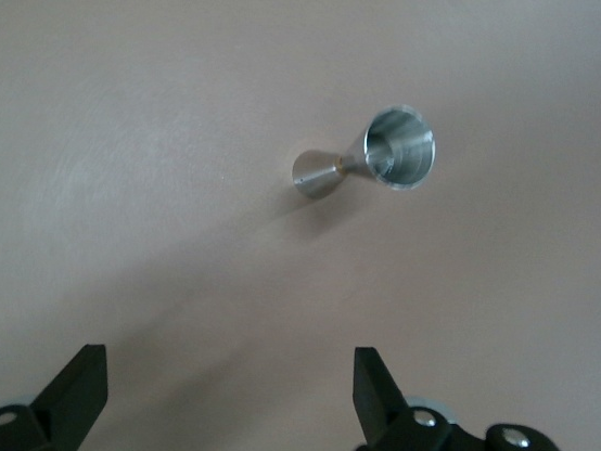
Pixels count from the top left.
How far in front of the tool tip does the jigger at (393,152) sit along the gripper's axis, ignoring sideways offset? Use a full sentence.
To be level with the jigger at (393,152), the gripper must still advance 117 mm.

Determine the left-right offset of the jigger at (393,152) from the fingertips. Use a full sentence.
The left/right gap between the gripper fingers and the jigger at (393,152) measures 98 mm to the right.

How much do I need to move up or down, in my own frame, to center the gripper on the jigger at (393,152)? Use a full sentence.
The up/down move of the end effector in its own frame that lines it up with the jigger at (393,152) is 80 mm up.

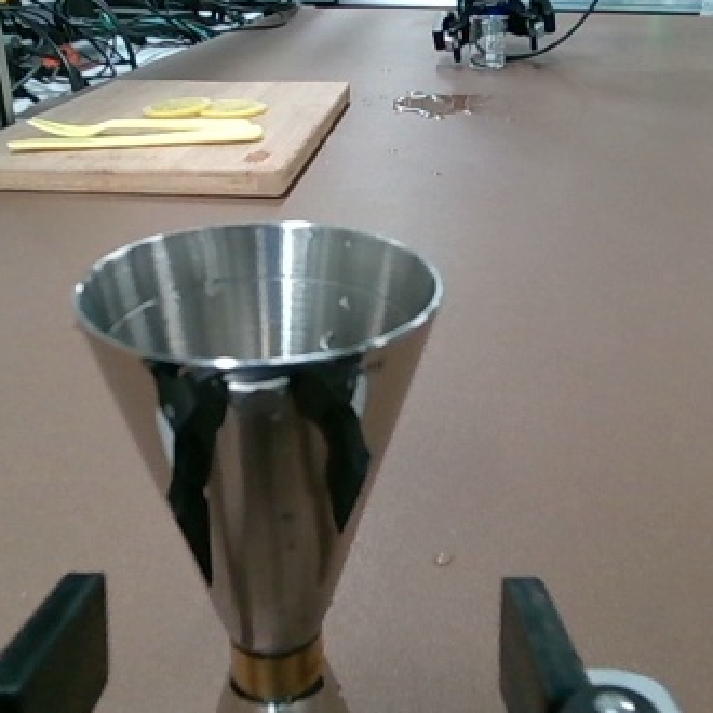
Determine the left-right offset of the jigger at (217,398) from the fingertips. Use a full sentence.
The left/right gap between the gripper fingers and the jigger at (217,398) measures 6 mm to the left.

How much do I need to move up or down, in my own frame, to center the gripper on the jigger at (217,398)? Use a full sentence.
The up/down move of the end effector in its own frame that lines it up with the jigger at (217,398) is 55 mm up.

